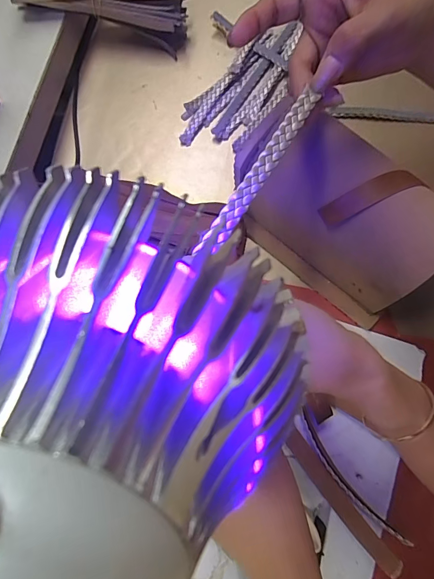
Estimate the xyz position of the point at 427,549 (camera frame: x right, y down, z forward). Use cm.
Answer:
(21.3, 26.3, 34.9)

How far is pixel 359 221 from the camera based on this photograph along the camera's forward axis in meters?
0.309

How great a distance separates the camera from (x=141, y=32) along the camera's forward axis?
450 millimetres

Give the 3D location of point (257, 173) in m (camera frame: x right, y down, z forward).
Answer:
(0.025, -0.070, 0.215)

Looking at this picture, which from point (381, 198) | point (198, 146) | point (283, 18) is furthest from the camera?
point (198, 146)

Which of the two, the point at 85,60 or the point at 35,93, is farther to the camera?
the point at 85,60

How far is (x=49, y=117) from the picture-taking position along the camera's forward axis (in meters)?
0.442

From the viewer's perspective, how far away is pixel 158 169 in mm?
433

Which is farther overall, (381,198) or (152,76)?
(152,76)

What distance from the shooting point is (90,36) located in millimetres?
474

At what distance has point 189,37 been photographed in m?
0.469

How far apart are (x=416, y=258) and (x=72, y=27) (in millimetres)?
486

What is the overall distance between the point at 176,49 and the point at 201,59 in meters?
0.034

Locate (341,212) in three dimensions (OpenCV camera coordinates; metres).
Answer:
(0.111, -0.067, 0.313)

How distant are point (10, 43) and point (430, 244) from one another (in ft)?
1.743

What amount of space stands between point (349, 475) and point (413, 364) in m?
0.136

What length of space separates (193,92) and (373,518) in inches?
20.74

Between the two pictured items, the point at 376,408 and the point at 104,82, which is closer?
the point at 376,408

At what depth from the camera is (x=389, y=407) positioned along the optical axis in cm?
20.8

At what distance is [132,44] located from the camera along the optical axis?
1.550ft

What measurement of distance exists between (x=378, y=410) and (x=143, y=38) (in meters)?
0.506

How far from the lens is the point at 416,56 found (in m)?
0.272

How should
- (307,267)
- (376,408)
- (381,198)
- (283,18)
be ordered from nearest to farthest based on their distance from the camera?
(376,408) → (283,18) → (381,198) → (307,267)
